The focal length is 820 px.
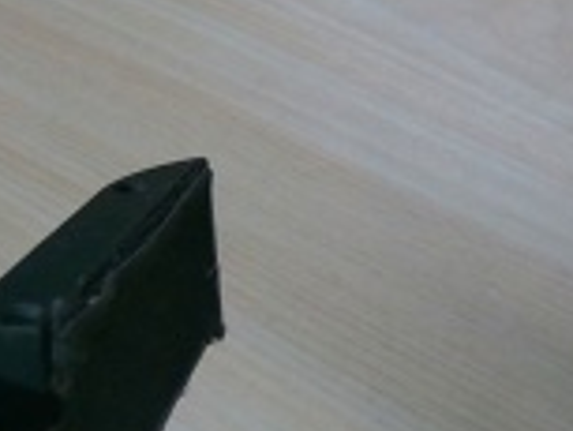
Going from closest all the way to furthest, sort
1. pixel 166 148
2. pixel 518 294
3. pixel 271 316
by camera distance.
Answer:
pixel 518 294, pixel 271 316, pixel 166 148

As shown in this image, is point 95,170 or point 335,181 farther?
point 95,170

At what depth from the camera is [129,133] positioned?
0.243 meters

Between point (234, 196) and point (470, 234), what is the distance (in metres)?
0.065

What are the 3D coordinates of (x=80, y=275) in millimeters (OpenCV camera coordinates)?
(-17, 5, 74)

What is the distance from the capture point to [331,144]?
0.711 ft

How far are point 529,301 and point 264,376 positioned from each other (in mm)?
65

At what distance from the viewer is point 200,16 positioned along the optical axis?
0.825 feet

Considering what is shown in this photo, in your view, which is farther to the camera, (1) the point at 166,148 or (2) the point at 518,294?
(1) the point at 166,148

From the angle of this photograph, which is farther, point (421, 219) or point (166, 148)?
point (166, 148)

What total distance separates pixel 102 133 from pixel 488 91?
0.365 feet

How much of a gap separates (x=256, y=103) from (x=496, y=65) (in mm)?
67

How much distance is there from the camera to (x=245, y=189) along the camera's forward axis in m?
0.221

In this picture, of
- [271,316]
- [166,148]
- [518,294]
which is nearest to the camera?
[518,294]

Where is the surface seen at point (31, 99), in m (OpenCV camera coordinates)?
(-0.074, -0.036, 0.263)

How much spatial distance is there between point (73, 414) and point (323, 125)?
0.156m

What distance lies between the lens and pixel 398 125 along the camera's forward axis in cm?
21.2

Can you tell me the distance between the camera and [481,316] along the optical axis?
185mm

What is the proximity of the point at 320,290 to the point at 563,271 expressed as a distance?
0.059 m

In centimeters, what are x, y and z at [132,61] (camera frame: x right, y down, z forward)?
(-4.4, -4.6, 25.4)

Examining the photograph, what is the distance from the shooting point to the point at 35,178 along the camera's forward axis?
24.9 cm

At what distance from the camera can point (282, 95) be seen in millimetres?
229

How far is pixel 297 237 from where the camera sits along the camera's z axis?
210mm
